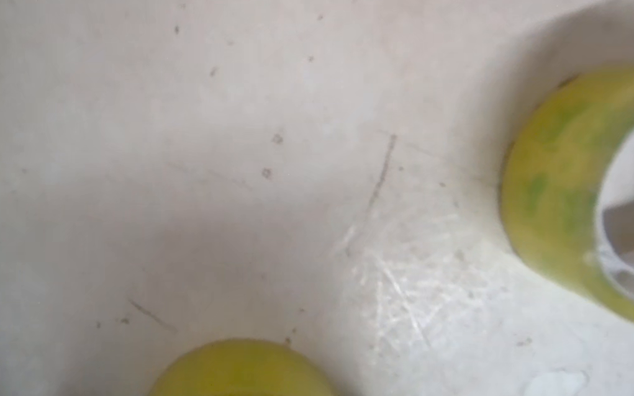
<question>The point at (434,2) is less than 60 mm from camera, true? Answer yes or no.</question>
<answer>no</answer>
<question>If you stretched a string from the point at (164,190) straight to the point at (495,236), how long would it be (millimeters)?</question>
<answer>68 mm</answer>
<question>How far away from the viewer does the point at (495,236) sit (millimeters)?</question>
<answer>97 mm</answer>
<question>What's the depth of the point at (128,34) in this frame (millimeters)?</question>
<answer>73 mm</answer>
